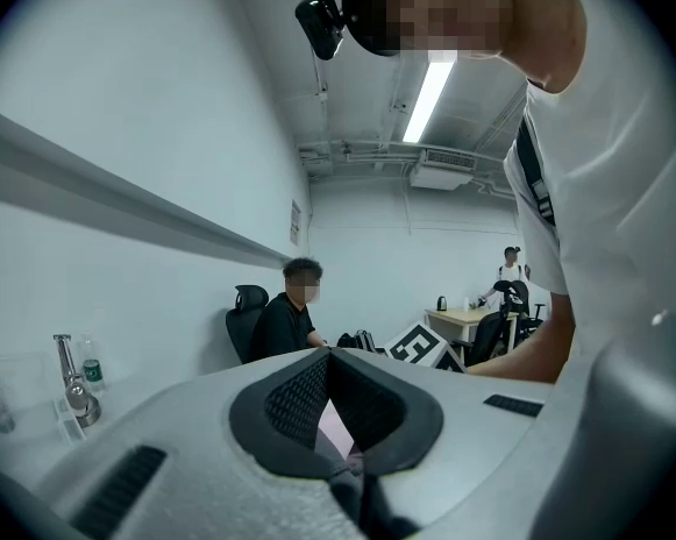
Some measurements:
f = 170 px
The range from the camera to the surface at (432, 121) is 1.74 m.
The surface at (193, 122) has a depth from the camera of 0.50 m.
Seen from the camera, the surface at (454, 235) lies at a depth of 2.68 m.
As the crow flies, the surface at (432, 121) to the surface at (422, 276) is 2.24 m.
